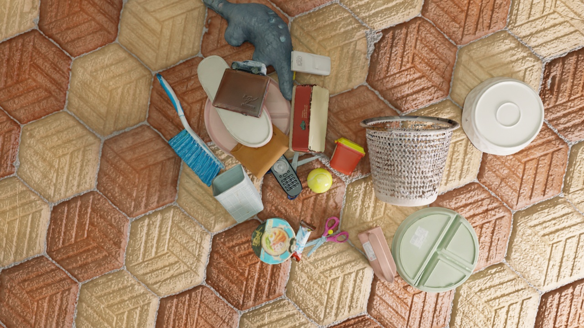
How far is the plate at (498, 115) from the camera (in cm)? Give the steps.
Edge pixels: (461, 116), (544, 115)
Real size across the line of sight: about 21.1 cm
Size in the image = sqrt((544 - 461)^2 + (116 - 115)^2) = 83 px
Focal length: about 420 px
Depth = focal length * real size / size in the image = 420 * 21.1 / 83 = 106.8 cm
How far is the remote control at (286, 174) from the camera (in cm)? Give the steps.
Edge pixels: (276, 161), (298, 194)
Real size across the line of sight: about 10.5 cm
Size in the image = sqrt((298 - 276)^2 + (194 - 161)^2) = 40 px
Depth = focal length * real size / size in the image = 420 * 10.5 / 40 = 110.2 cm
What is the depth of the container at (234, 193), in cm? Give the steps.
Edge pixels: (222, 172), (250, 217)
Real size across the line of sight: about 13.3 cm
Size in the image = sqrt((250 - 222)^2 + (217 - 172)^2) = 53 px
Depth = focal length * real size / size in the image = 420 * 13.3 / 53 = 105.4 cm
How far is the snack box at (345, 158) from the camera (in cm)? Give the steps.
Edge pixels: (352, 141), (338, 171)
Real size across the line of sight: about 8.4 cm
Size in the image = sqrt((352 - 338)^2 + (171 - 141)^2) = 33 px
Depth = focal length * real size / size in the image = 420 * 8.4 / 33 = 106.9 cm
